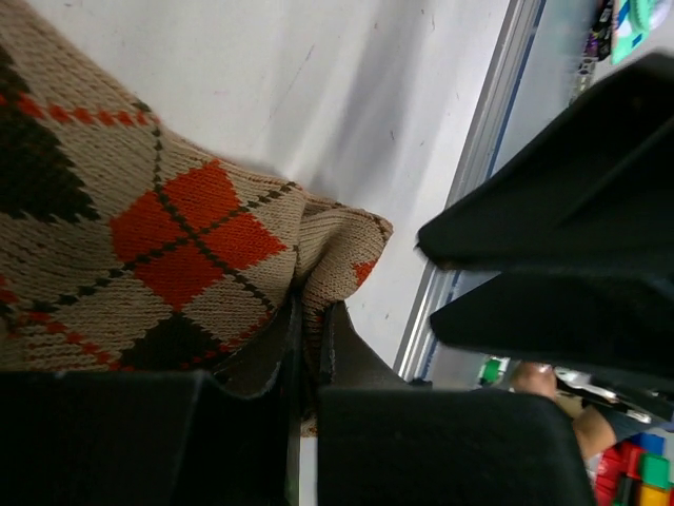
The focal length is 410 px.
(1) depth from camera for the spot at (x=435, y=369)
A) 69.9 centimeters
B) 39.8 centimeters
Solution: B) 39.8 centimeters
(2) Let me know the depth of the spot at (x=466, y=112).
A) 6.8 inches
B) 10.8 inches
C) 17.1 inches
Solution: B) 10.8 inches
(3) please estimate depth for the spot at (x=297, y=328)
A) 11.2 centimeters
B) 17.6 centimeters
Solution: A) 11.2 centimeters
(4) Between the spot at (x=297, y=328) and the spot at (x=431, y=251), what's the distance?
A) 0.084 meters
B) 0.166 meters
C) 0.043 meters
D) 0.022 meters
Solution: C) 0.043 meters
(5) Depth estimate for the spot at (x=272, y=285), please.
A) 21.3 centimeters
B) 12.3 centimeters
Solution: B) 12.3 centimeters
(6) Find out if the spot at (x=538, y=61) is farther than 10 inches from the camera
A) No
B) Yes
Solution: B) Yes
